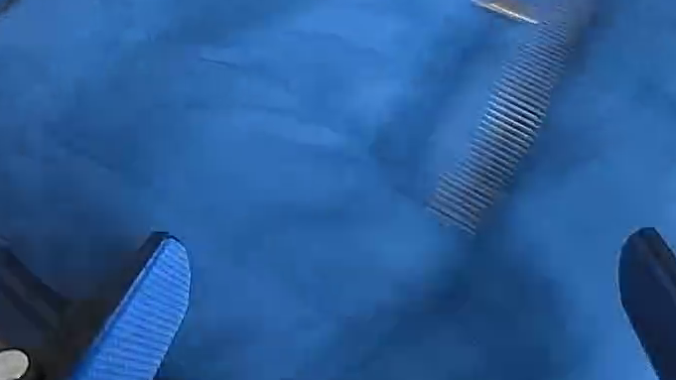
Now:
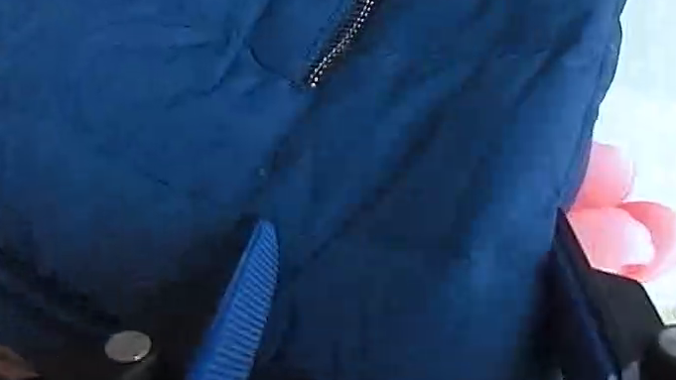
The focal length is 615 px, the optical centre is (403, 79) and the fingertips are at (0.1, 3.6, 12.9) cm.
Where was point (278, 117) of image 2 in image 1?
[419, 252]
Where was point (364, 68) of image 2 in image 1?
[512, 220]
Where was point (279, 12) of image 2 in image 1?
[424, 134]
